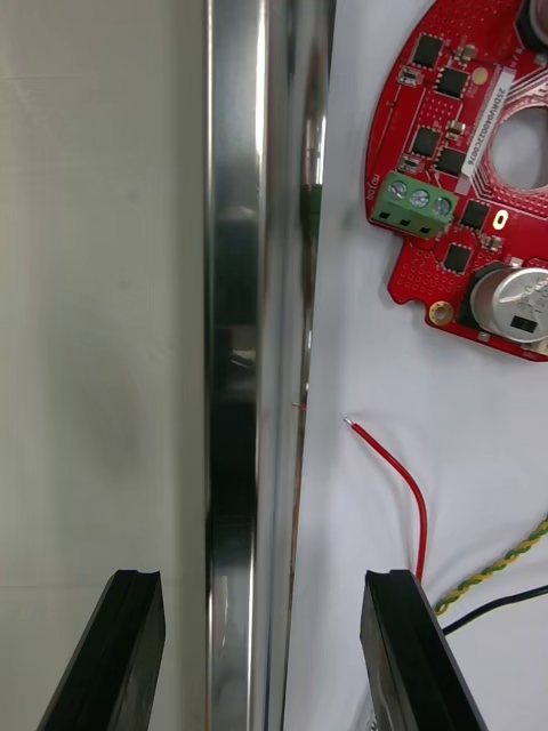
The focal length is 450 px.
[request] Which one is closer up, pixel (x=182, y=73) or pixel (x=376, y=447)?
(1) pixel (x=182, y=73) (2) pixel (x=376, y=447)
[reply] 1
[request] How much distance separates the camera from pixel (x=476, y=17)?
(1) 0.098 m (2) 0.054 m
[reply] 1
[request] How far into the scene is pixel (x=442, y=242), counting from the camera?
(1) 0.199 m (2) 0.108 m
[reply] 2
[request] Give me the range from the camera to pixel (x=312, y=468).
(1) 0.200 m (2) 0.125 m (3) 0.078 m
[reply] 2
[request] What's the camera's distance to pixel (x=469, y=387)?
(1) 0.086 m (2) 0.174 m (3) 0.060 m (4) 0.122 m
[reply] 4
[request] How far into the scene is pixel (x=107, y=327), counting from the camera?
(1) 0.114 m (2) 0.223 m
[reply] 1
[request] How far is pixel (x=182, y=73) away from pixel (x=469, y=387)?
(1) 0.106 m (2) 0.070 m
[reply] 1
